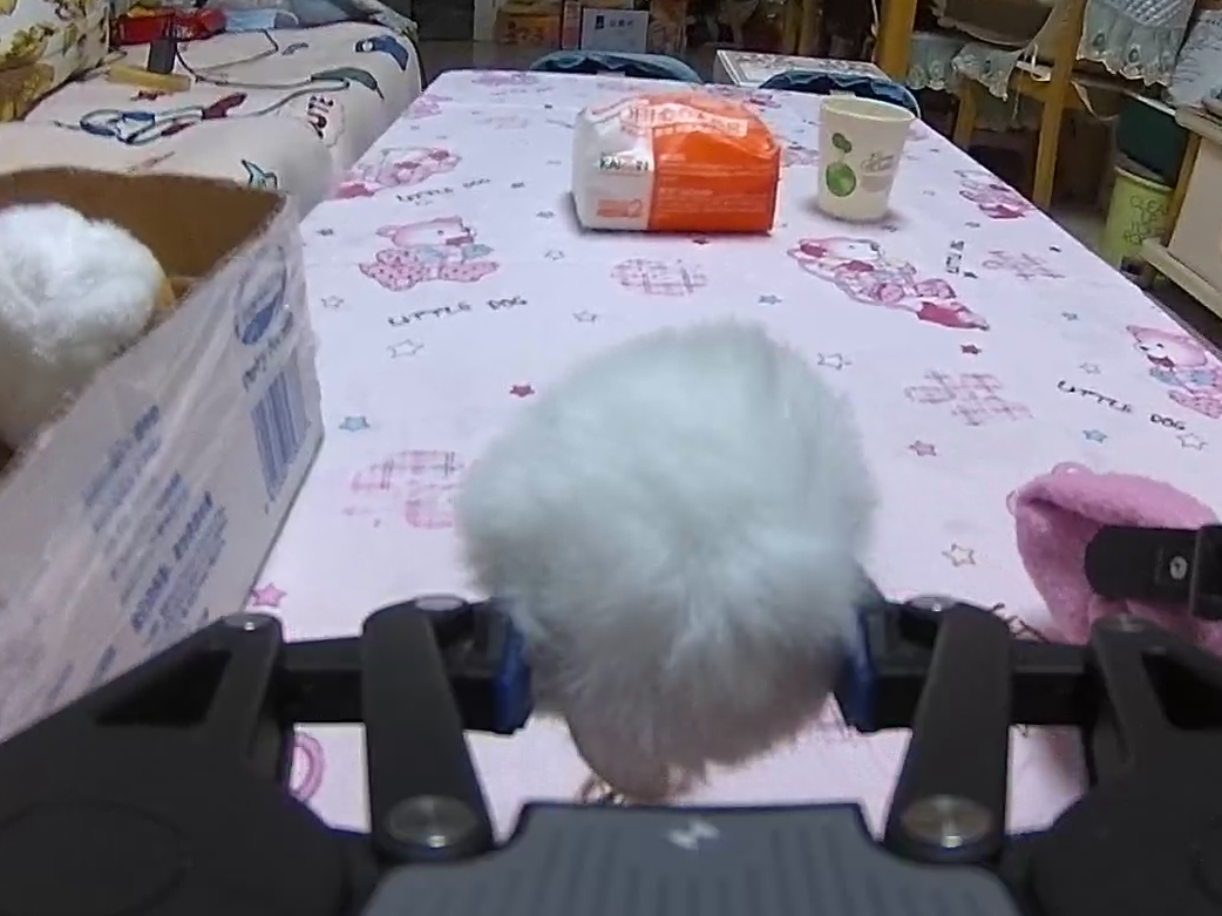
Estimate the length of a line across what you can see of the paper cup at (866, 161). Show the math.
Physical size ≈ 5.5 cm
Edges: (820, 152), (896, 168)
Size in the image = sqrt((896 - 820)^2 + (168 - 152)^2) = 78 px
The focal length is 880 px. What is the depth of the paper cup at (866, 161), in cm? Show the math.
Distance from the camera = focal length * physical size / size in the image = 880 * 5.5 / 78 = 62.1 cm
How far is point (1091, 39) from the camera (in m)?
1.772
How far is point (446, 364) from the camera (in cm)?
38.1
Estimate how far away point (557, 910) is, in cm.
5.0
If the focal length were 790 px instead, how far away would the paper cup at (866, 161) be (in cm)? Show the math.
Distance from the camera = focal length * physical size / size in the image = 790 * 5.5 / 78 = 55.7 cm
